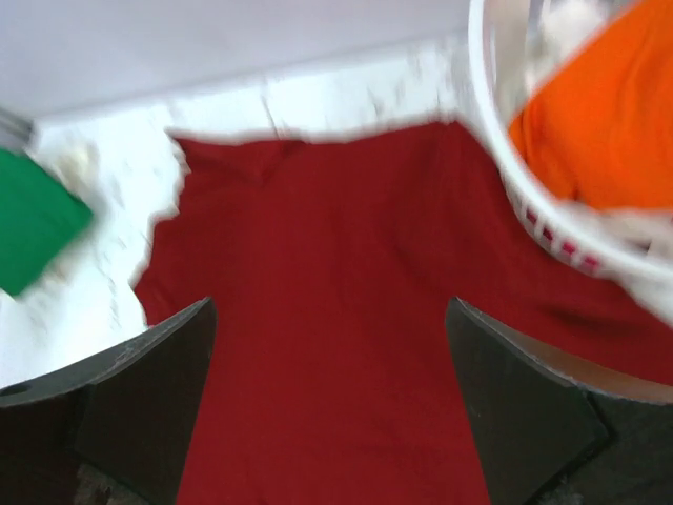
To slip past the basket at [498, 25] without contact, should the gripper travel along the right or left part of the frame? -> left
What sign is the basket at [498, 25]'s horizontal offset from centre if rightward counts as positive, negative or positive? -> positive
